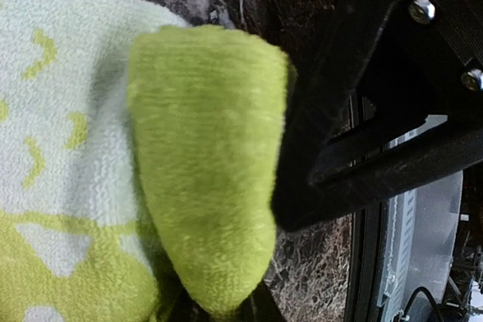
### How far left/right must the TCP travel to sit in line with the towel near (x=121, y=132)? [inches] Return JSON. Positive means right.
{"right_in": -1.1}

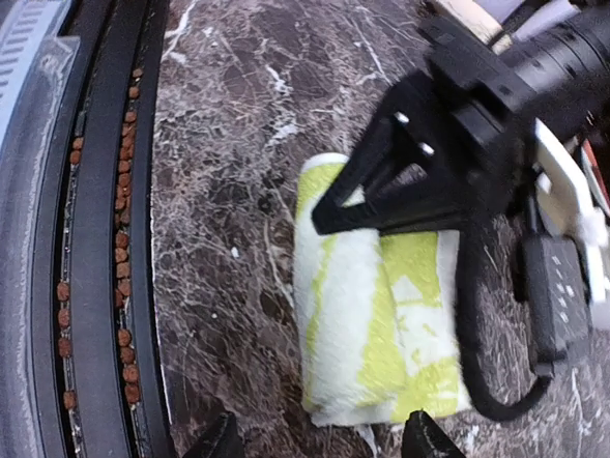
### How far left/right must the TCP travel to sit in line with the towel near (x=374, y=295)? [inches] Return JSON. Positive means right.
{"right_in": 0.8}

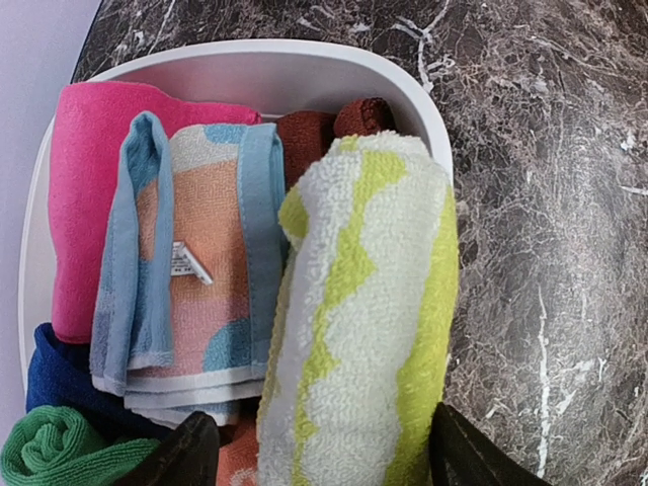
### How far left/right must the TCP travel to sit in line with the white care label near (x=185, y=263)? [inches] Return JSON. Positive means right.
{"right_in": -2.2}

